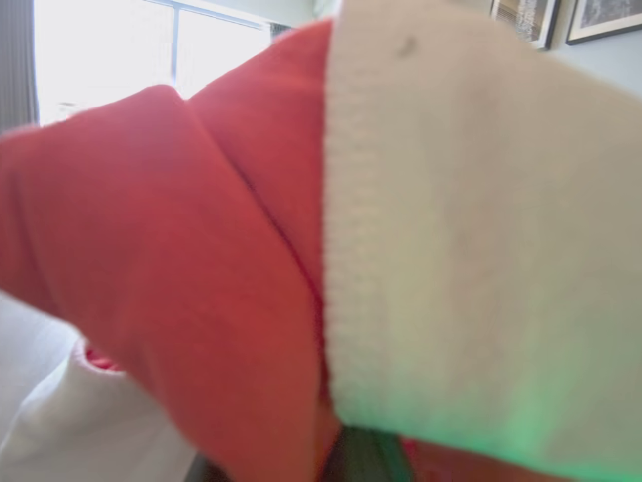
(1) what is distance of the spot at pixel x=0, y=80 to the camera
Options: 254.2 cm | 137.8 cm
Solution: 254.2 cm
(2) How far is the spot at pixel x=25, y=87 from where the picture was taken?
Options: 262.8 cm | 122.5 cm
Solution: 262.8 cm
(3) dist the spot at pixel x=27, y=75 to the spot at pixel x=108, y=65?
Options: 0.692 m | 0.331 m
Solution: 0.692 m
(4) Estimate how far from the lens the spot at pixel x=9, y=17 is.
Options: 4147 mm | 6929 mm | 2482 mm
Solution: 2482 mm
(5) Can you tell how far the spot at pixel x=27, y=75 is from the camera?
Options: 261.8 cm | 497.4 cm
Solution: 261.8 cm
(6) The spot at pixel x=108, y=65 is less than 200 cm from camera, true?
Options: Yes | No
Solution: No
